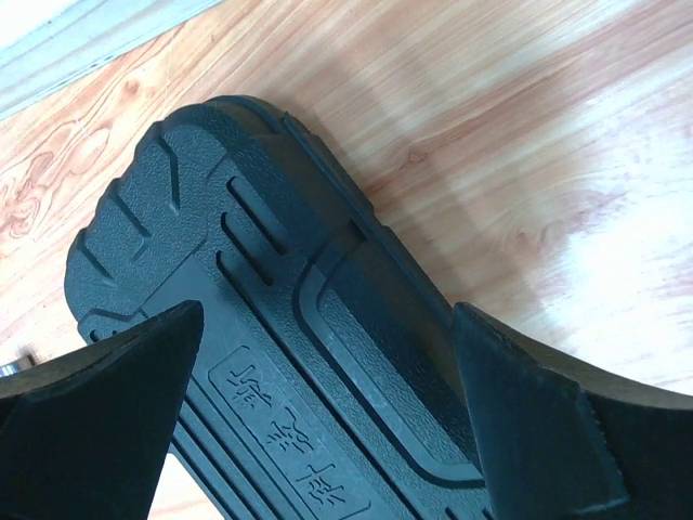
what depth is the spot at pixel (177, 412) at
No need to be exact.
0.13 m.
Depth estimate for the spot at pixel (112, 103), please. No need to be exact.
0.23 m.
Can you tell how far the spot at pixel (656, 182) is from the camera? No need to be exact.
0.15 m.
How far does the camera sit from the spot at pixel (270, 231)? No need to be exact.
0.14 m.
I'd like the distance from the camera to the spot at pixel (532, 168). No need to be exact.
0.17 m.
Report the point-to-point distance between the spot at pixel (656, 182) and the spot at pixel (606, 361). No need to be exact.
0.08 m.
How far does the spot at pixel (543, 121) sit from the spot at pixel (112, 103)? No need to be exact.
0.22 m.
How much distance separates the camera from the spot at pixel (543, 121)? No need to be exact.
0.16 m.
